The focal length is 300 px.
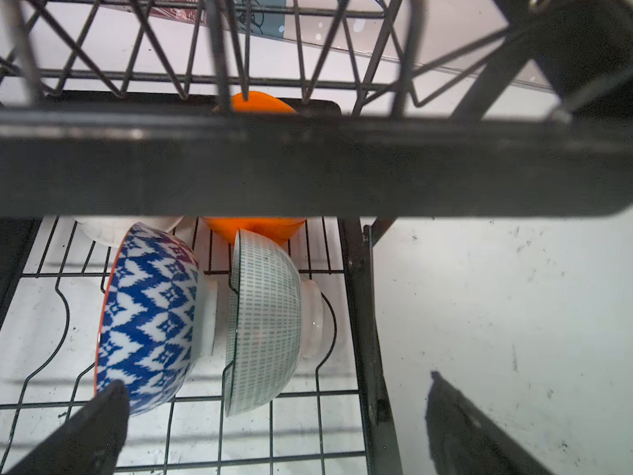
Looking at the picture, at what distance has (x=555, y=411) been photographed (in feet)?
0.937

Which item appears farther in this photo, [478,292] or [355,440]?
[478,292]

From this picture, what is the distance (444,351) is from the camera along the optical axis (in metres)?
0.288

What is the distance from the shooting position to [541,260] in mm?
348

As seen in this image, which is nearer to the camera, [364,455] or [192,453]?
[192,453]

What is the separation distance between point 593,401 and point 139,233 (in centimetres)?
38.5

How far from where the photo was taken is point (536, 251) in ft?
1.152

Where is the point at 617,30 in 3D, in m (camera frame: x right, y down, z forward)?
(0.061, -0.040, 0.068)

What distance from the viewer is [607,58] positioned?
0.070 m

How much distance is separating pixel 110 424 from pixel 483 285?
328 millimetres

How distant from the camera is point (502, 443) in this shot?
7.6 centimetres

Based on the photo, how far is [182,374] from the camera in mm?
173

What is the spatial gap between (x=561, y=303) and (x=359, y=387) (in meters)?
0.224

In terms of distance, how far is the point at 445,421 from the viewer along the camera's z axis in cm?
9.1

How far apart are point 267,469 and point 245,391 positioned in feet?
0.332

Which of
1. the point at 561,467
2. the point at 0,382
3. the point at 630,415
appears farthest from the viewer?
the point at 630,415

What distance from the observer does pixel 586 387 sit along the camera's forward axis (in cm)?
29.9

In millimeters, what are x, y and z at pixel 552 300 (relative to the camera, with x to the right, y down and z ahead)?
(228, 56, 329)

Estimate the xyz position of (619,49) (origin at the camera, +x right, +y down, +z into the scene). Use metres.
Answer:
(0.061, -0.036, 0.068)

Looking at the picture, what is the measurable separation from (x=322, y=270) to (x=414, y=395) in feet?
0.397

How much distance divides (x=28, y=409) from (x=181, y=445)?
0.396ft

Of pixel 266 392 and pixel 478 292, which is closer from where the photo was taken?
pixel 266 392

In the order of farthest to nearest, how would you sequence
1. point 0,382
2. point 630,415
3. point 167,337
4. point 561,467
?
point 630,415
point 561,467
point 0,382
point 167,337
